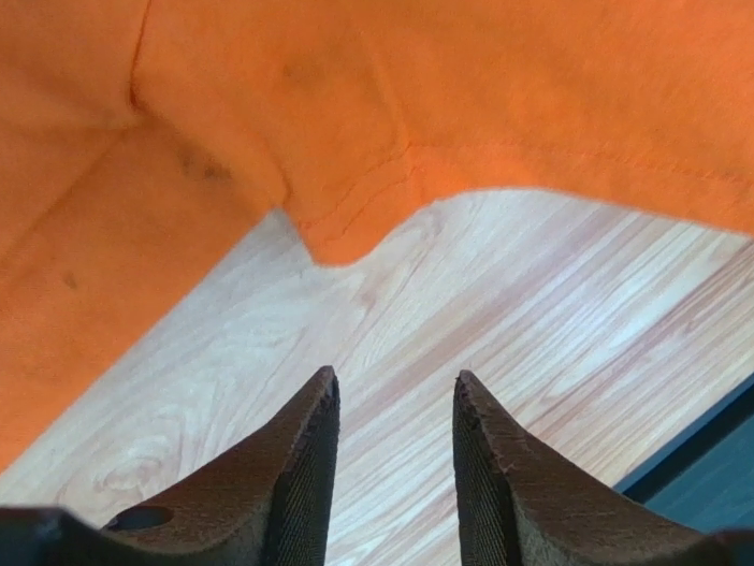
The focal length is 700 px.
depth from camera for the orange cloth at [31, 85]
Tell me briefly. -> I'd estimate 13.1 cm.
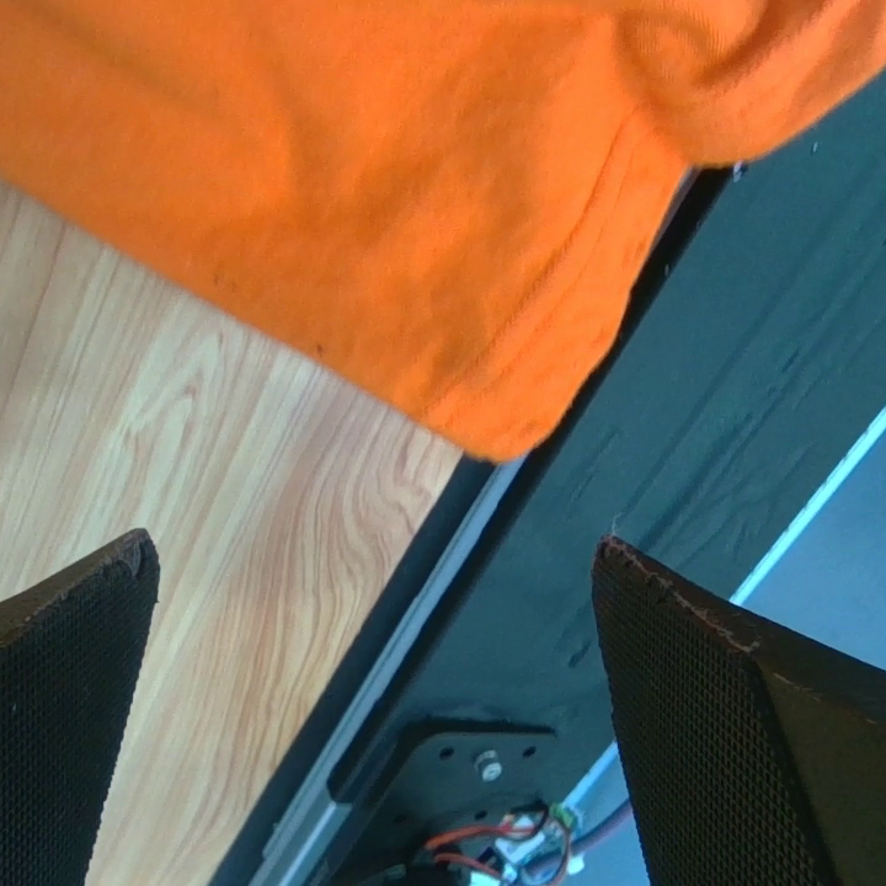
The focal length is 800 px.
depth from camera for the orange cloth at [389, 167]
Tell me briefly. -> I'd estimate 16.2 cm.
